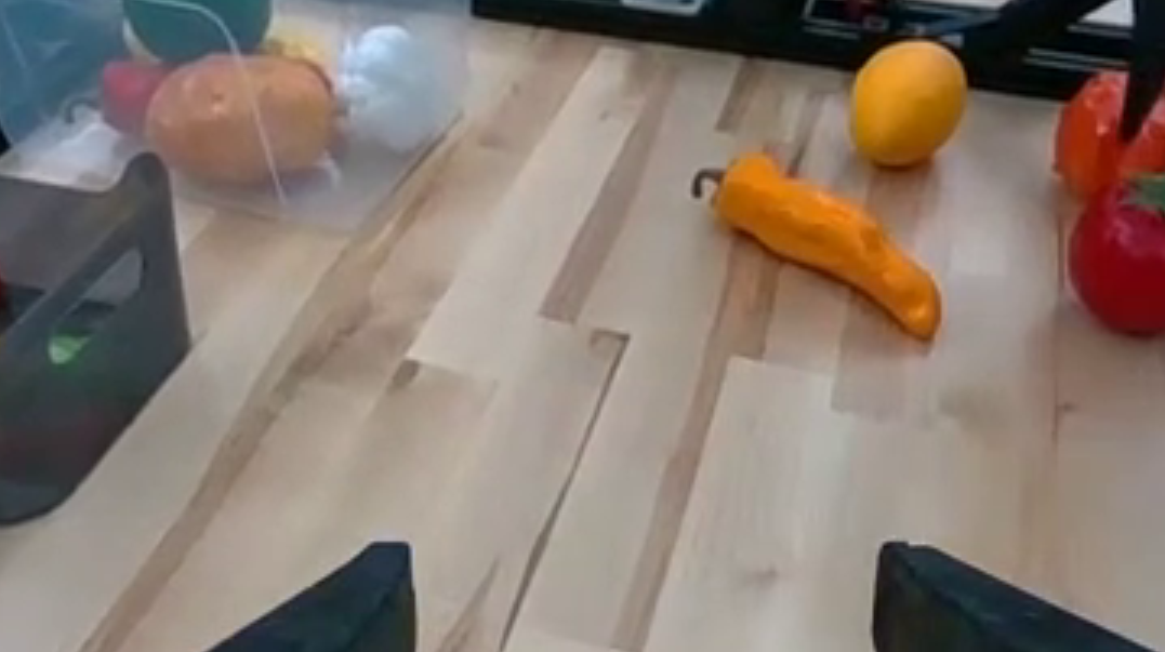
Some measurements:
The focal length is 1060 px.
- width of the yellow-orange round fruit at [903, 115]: 5.7 centimetres.
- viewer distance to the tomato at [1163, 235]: 42.1 centimetres.
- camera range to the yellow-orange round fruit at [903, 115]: 52.7 centimetres.
